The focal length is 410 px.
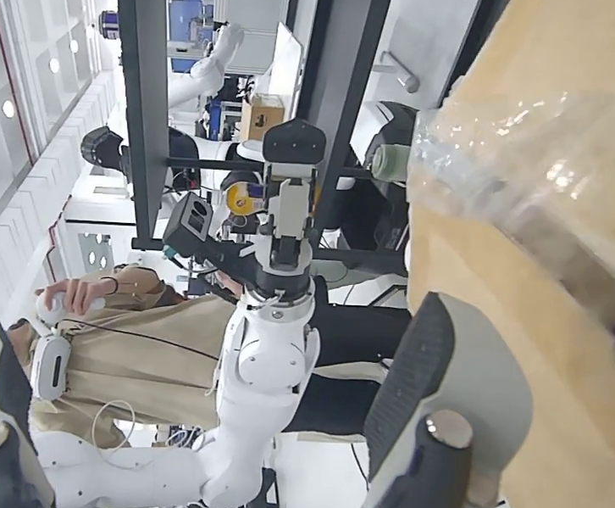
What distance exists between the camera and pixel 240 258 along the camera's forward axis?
421 mm

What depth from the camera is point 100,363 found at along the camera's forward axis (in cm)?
81.5

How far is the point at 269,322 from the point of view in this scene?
17.04 inches

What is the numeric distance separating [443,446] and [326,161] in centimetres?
66.8

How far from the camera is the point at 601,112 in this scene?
169 mm

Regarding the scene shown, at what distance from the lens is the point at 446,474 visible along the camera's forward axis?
7.4cm

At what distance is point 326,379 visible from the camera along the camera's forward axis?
0.934 meters

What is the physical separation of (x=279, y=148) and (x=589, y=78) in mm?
258

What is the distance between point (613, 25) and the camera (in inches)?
6.72

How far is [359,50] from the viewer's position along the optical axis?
62.6 cm

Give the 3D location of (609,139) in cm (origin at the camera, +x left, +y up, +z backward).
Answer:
(-10.5, 3.9, -16.5)

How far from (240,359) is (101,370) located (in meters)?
0.524

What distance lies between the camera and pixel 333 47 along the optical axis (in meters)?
0.769

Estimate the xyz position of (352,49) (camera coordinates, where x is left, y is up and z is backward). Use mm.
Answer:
(-63, 291, -648)

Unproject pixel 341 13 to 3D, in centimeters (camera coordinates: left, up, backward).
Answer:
(-5.4, 39.2, -73.4)
